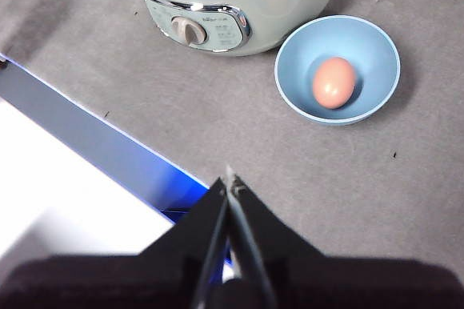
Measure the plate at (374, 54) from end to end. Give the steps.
Real size ≈ 11.9 cm
Edges: (274, 70), (400, 70)
Apparent size = 400 - 274 = 126 px
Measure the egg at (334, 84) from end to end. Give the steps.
Real size ≈ 5.5 cm
Edges: (334, 57), (334, 108)
Apparent size = 108 - 57 = 51 px
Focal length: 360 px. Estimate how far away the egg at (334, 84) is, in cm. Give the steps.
Distance = focal length · real size / apparent size = 360 · 5.5 / 51 = 38.8 cm
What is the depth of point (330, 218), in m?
0.36
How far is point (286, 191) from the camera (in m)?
0.38
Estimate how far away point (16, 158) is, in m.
0.48
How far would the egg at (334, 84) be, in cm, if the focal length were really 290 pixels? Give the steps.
Distance = focal length · real size / apparent size = 290 · 5.5 / 51 = 31.3 cm
